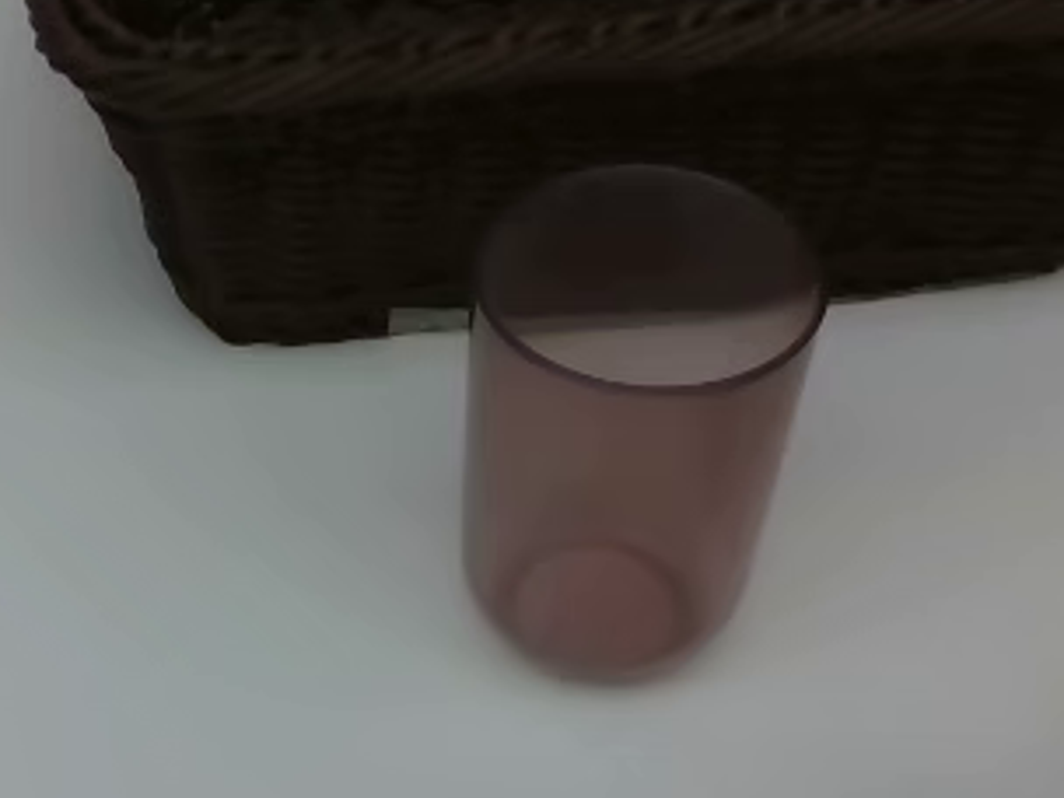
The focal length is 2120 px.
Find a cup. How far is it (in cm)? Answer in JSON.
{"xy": [642, 418], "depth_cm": 40.6}
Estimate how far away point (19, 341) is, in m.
0.564
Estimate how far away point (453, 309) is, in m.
0.553
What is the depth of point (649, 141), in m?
0.500
